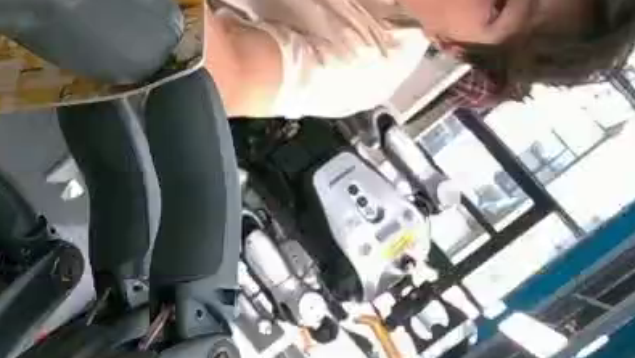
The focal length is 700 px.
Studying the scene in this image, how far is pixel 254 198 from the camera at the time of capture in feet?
6.647

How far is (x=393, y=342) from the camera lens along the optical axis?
1.982m

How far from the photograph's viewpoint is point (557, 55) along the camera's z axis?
0.649 m

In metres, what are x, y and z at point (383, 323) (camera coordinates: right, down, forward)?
(0.177, 0.412, 2.022)

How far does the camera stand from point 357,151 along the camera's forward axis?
2.084 metres

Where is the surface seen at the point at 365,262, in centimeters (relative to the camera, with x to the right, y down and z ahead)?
(12.0, 22.8, 192.7)

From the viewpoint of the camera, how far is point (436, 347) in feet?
6.444

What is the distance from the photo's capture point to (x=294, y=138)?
2.030 m

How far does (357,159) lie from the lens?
6.722 ft

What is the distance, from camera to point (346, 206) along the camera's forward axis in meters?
1.963

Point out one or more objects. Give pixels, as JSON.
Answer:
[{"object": "card", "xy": [2, 76]}]
